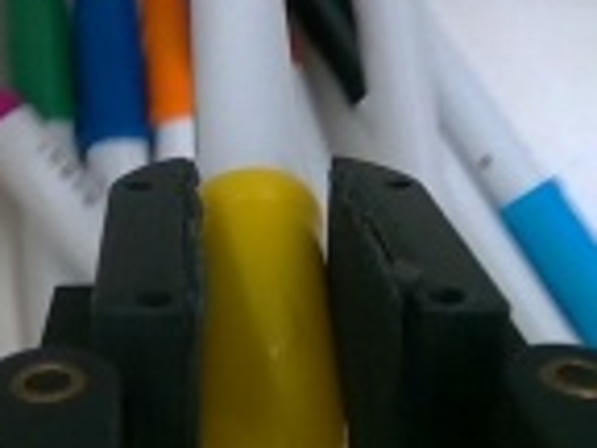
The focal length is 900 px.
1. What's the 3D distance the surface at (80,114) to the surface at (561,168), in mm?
127 millimetres
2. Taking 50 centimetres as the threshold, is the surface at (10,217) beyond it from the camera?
no
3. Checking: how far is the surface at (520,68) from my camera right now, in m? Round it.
0.25 metres
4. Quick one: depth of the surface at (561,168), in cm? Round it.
25 centimetres
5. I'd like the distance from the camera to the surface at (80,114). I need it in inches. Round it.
8 inches
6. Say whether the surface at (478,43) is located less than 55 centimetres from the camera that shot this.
yes
